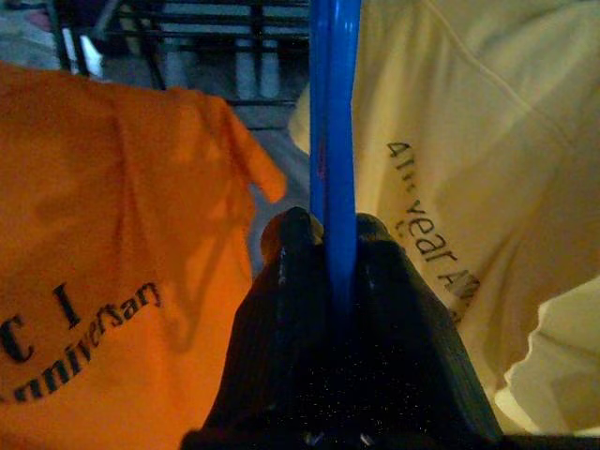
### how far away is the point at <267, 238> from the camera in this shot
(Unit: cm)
Approx. 8.1 cm.

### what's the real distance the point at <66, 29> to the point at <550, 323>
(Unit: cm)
Approx. 71.6 cm.

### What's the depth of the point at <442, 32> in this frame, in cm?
Approx. 23.0 cm.

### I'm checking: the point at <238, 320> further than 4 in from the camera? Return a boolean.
False

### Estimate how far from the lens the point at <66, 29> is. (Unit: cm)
Approx. 57.5 cm.

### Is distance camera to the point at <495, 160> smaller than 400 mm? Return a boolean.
True

